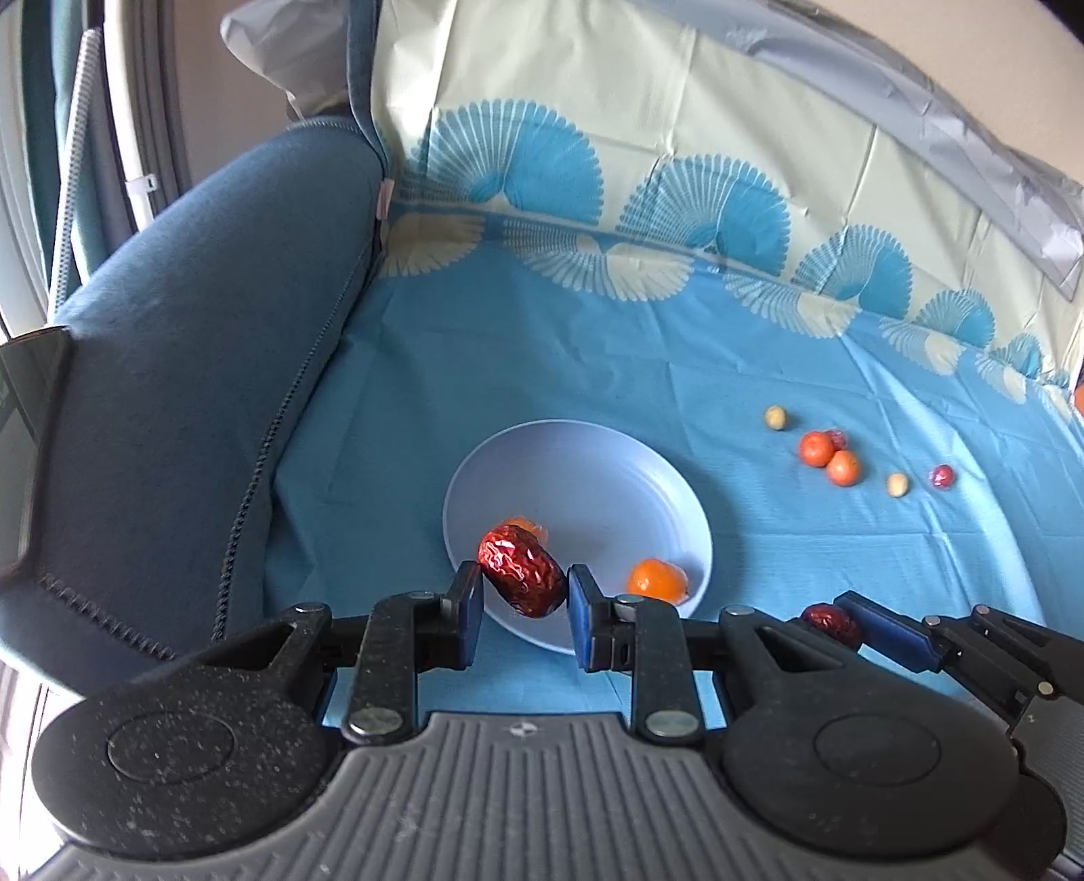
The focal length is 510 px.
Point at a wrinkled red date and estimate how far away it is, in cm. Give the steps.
Location: (521, 568)
Edge pixels: (497, 590), (545, 552)
Size in the image = sqrt((545 - 497)^2 + (590 - 552)^2) = 61 px
Actual size: about 1.8 cm
Distance from the camera = focal length * actual size / size in the image = 510 * 1.8 / 61 = 15.0 cm
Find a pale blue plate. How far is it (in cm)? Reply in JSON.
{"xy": [610, 474], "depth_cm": 40.3}
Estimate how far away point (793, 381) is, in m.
0.54
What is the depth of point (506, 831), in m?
0.04
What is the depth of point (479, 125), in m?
0.54
